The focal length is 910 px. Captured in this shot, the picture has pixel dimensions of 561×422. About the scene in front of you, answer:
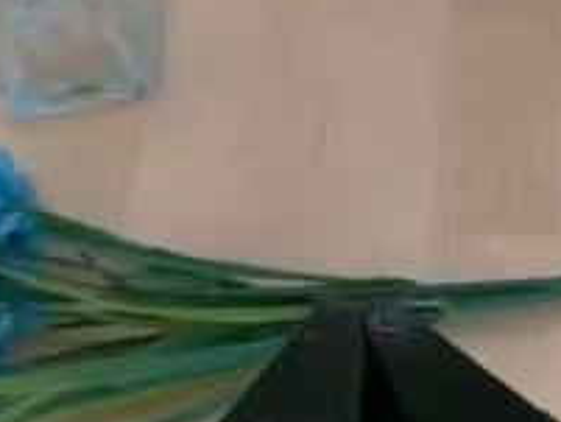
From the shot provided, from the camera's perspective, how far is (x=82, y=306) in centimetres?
25.3

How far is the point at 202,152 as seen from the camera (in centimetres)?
28.5

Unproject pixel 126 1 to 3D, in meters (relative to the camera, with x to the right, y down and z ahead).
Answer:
(-0.050, -0.067, 0.287)

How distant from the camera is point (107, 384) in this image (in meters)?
0.235

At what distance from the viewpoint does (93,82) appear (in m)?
0.295

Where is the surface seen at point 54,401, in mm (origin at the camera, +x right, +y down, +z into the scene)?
(-60, 50, 237)

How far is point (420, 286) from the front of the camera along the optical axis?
251 millimetres

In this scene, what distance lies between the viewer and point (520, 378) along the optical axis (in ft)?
0.776

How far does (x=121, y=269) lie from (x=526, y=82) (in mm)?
133

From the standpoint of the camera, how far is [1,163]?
0.874ft

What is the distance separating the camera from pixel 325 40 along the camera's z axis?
0.296 metres

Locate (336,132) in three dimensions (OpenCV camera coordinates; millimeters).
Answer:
(17, -24, 280)

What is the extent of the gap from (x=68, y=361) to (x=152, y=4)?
0.131 meters

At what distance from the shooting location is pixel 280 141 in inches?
11.09
